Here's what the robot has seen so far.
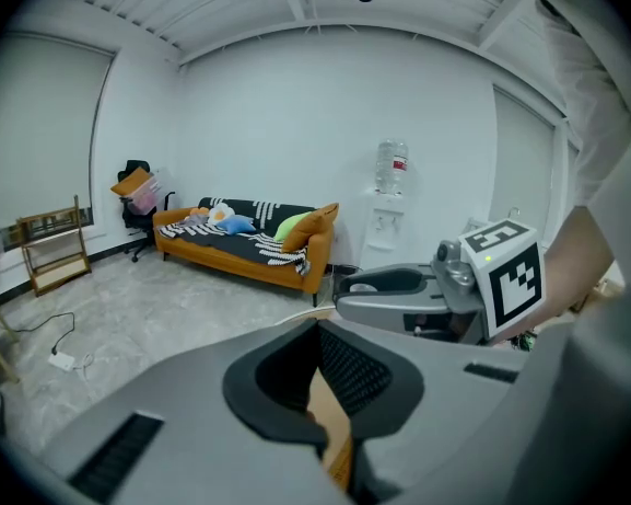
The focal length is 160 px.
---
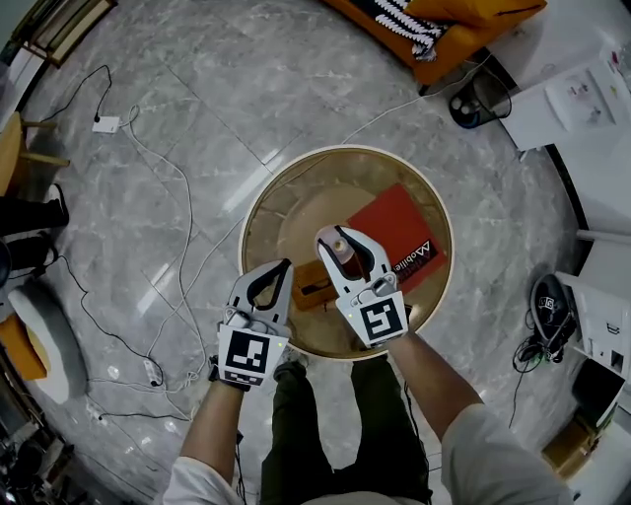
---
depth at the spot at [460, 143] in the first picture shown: 3.8 feet
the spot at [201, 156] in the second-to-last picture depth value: 5.6 feet
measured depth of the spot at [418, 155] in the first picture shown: 4.2 feet
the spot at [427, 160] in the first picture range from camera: 4.2 feet
